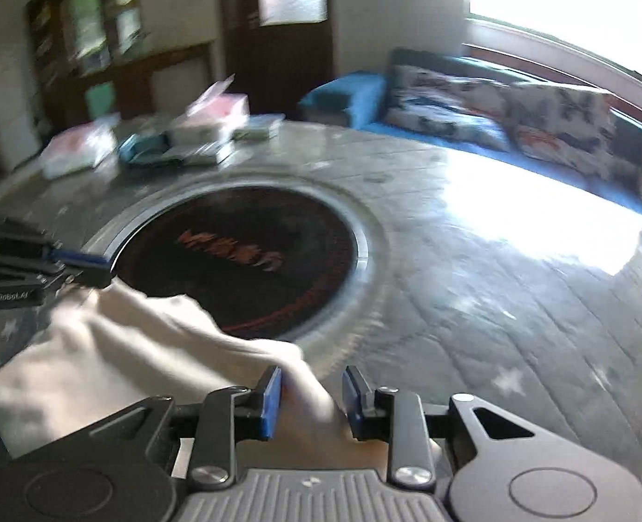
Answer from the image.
The vector from the cloth at x=125, y=341 to the point at x=251, y=62 has a length of 102 inches.
The vector from the point at x=450, y=39 to the point at x=44, y=371 has a length of 86 inches.
The vector from the point at x=223, y=54 to the point at x=55, y=206 has a length of 90 inches.
The vector from the point at x=577, y=254 to the point at x=107, y=328 has a length of 17 inches.
The camera depth at the cloth at x=125, y=341 is 7 inches.
The point at x=577, y=254 sits 12 inches from the camera.
From where the picture was taken, the point at x=55, y=206 is about 16 inches away.
How much farther the point at x=450, y=39 is than the point at x=44, y=371 from the camera: 56 inches.
